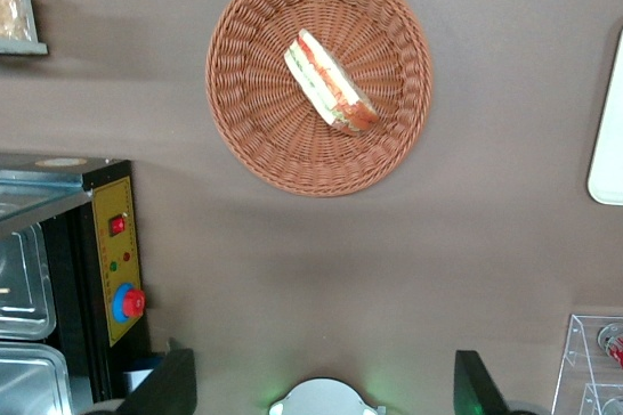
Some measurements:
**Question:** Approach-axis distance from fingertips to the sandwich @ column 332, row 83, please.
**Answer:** Around 387 mm to go.

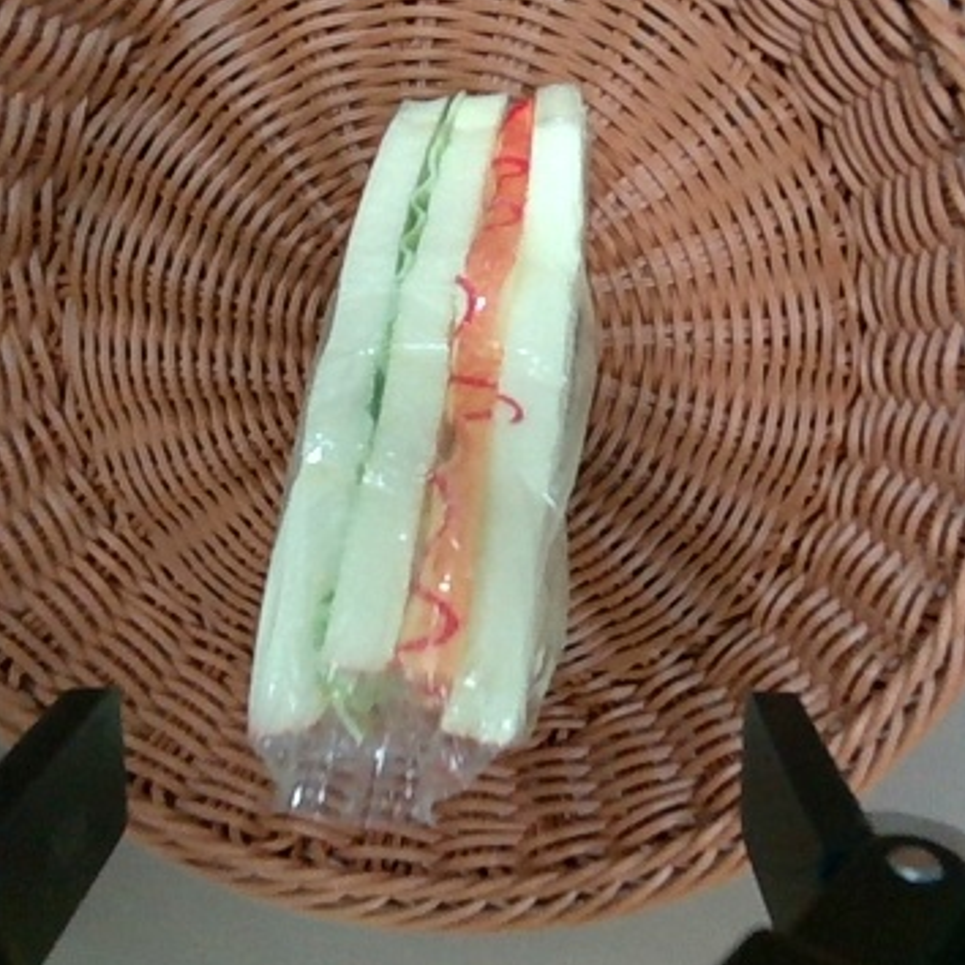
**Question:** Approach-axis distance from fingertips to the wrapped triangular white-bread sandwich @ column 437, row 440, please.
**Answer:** Around 41 mm to go.

